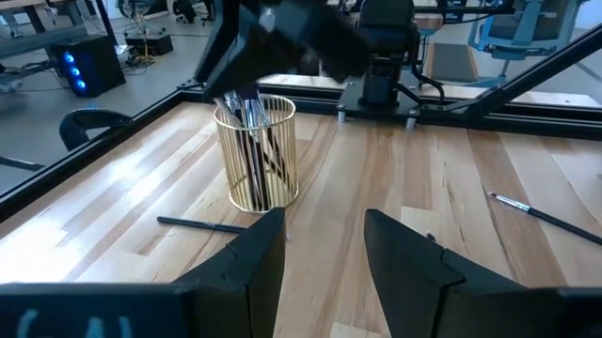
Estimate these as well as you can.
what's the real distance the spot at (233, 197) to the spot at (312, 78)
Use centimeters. 39.5 cm.
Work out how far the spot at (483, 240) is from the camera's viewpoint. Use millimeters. 285 mm.
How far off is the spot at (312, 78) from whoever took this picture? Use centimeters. 64.4 cm.
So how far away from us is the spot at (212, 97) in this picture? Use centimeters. 24.6 cm.
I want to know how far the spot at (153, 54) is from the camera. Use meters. 3.805 m.
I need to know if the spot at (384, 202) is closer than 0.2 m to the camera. No.
